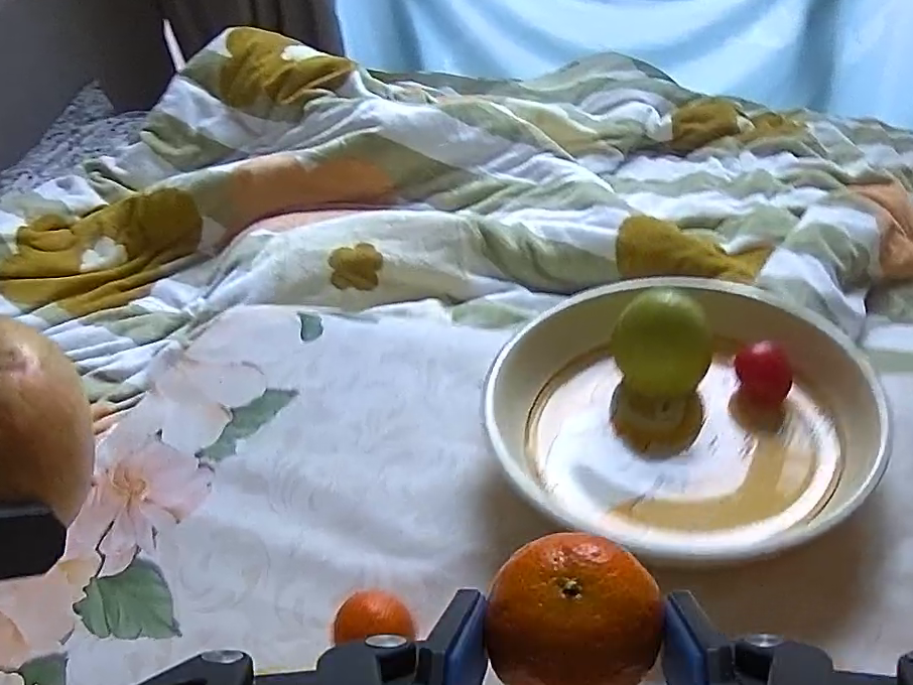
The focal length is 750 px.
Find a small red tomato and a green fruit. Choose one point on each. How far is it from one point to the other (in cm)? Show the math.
Small red tomato: at (762, 367), depth ≈ 36.9 cm
Green fruit: at (661, 345), depth ≈ 36.2 cm
Difference in the image plane ≈ 5.3 cm
Depth difference = 36.9 - 36.2 = 0.7 cm
Total distance = √(difference in the image plane² + depth difference²) = √(5.3² + 0.7²) = 5.3 cm
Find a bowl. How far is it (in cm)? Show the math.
Position in the image: (746, 486)
Edges: (482, 413), (890, 429)
Span in pixels = √((890 - 482)² + (429 - 413)²) = 408 px
True span ≈ 18.7 cm
Depth = focal length · true span / span in pixels = 750 · 18.7 / 408 = 34.4 cm
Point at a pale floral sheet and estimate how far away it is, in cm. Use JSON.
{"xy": [297, 458], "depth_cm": 36.8}
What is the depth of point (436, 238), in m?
0.80
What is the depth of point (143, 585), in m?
0.31
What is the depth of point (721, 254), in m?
0.76
